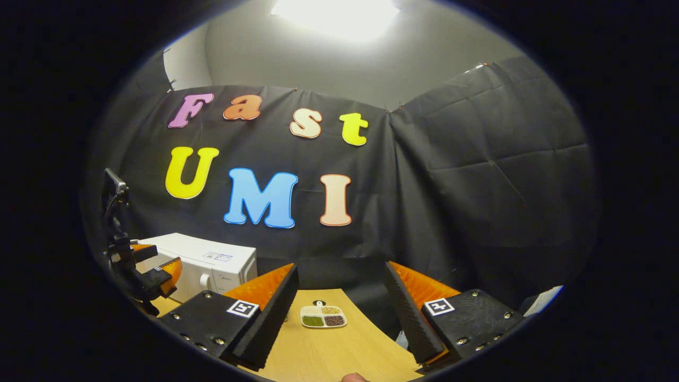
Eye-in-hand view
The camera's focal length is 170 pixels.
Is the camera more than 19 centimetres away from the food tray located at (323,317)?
yes
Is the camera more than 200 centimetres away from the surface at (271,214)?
no
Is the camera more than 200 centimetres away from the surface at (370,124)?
no
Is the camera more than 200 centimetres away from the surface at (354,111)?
no
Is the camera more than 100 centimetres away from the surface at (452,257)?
no
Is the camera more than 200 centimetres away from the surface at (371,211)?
no
